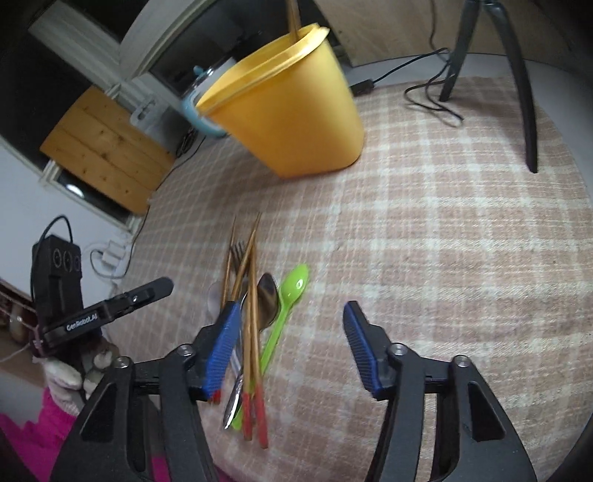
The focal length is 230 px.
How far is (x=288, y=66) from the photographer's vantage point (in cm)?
12.4

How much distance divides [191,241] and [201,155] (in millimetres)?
282

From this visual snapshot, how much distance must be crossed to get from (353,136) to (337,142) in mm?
22

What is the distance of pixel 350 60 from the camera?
330mm

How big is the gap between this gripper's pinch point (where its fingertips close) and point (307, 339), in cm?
6.3

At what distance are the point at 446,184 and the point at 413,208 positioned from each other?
0.042 m

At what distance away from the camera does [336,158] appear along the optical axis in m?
0.219

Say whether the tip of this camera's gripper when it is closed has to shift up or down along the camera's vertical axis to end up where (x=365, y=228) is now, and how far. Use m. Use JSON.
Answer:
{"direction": "up", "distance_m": 0.052}

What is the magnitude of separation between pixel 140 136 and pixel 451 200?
796mm

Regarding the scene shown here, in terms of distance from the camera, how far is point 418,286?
14.7 cm

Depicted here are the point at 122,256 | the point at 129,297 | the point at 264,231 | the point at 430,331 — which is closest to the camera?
the point at 430,331

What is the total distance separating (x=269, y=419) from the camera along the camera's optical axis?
0.158m

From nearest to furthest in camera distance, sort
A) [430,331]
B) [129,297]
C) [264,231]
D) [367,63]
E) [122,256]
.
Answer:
[430,331] < [129,297] < [264,231] < [367,63] < [122,256]

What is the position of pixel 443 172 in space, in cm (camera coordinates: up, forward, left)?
(6.7, 16.7, -13.7)

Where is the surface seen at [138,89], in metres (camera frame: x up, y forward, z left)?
(0.533, 0.501, 0.524)

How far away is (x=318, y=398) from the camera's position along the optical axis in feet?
0.486

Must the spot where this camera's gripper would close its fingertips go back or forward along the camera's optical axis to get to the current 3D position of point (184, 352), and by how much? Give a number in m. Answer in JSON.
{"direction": "back", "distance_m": 0.057}

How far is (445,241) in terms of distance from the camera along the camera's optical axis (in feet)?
0.481

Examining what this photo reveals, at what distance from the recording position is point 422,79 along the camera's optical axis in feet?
0.749

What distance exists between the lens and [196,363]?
0.071 meters

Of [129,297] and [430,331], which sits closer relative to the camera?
[430,331]

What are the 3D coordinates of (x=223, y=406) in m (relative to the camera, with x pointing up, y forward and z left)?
(-0.166, 0.186, 0.072)

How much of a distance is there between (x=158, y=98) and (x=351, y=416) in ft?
3.029

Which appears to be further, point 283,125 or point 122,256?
point 122,256

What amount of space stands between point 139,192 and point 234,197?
18.17 inches

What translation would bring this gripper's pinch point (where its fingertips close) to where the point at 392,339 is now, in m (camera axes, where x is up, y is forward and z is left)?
(-0.030, 0.012, -0.070)

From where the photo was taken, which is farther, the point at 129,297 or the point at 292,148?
the point at 292,148
